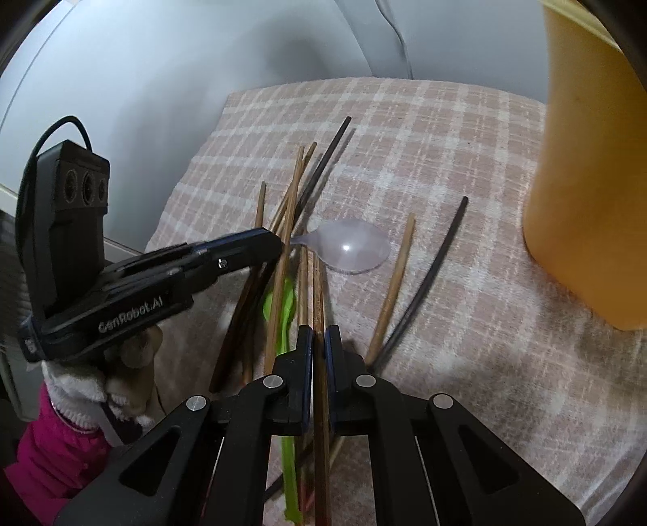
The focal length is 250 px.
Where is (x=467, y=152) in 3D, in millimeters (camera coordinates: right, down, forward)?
(105, -82, 139)

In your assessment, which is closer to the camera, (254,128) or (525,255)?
(525,255)

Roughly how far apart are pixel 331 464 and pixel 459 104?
0.282 m

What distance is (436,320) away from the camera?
122 mm

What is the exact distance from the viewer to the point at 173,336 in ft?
0.700

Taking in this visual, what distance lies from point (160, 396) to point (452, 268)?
11.54 inches

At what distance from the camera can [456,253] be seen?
0.127 meters

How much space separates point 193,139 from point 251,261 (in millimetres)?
339

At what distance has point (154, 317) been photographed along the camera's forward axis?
0.281 ft

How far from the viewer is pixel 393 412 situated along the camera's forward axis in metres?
0.061

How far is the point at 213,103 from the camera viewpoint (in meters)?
0.312

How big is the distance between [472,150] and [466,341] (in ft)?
0.422

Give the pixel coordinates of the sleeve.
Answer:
(57, 437)

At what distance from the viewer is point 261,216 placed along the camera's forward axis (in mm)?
204

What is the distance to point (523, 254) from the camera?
10.7cm

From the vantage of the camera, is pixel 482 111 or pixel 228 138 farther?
pixel 228 138

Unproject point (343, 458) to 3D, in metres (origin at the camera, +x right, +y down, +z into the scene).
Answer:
(0.014, 0.114, 0.117)
